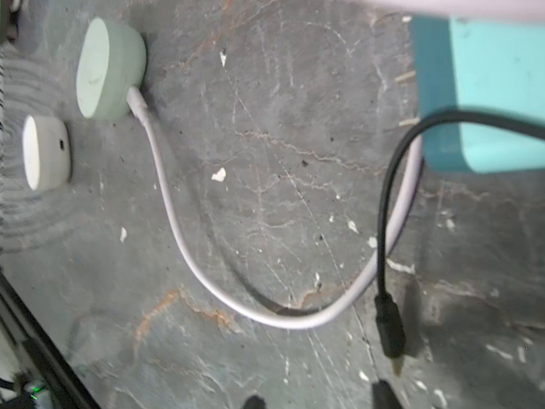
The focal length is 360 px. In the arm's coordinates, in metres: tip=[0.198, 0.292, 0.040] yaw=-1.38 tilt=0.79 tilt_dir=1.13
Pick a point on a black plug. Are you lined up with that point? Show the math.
Black plug: pixel (389, 329)
Spot straight below the gripper: (379, 317)
Offset right in the picture ≈ 0.004 m
Offset up in the picture ≈ -0.003 m
Picture right, in the arm's axes = (cos(yaw), sin(yaw)) = (cos(-1.38), sin(-1.38)) = (0.190, -0.982)
Picture up, in the arm's axes = (-sin(yaw), cos(yaw)) = (0.982, 0.190)
Move = offset right × picture right + offset up × picture up = 0.004 × (0.190, -0.982) + (-0.003) × (0.982, 0.190) = (-0.002, -0.004) m
Goal = tip + move = (0.198, 0.292) + (-0.002, -0.004) = (0.196, 0.288) m
Length of the move = √((-0.002)² + (-0.004)²) = 0.004 m
Lined up (within 0.02 m)? 0.004 < 0.02, so yes
